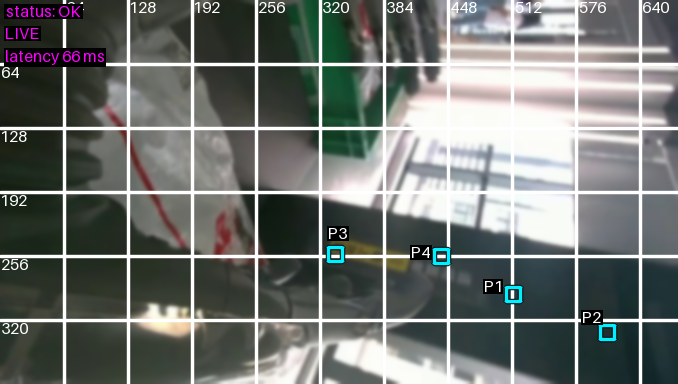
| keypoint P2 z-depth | 0.287 m |
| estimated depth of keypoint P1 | 0.322 m |
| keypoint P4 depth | 0.361 m |
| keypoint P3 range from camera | 0.385 m |
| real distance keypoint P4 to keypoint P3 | 0.114 m |
